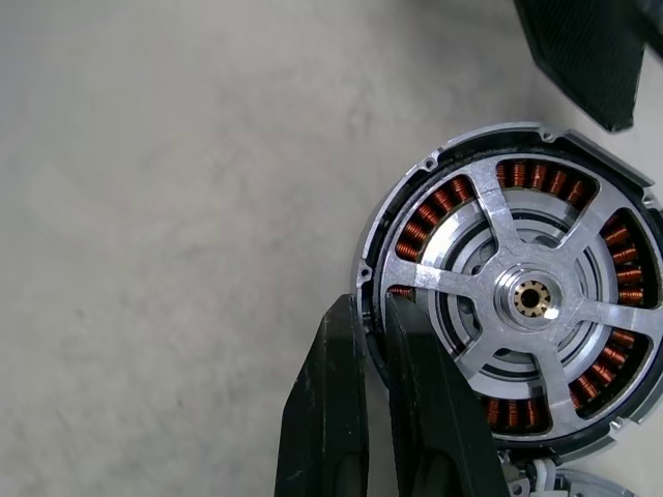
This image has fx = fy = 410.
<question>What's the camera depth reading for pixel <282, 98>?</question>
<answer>133 millimetres</answer>
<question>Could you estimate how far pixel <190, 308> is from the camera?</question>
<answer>116 millimetres</answer>
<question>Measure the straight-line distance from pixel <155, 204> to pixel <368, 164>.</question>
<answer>67 millimetres</answer>
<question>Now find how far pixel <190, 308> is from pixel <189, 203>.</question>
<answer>31 millimetres</answer>
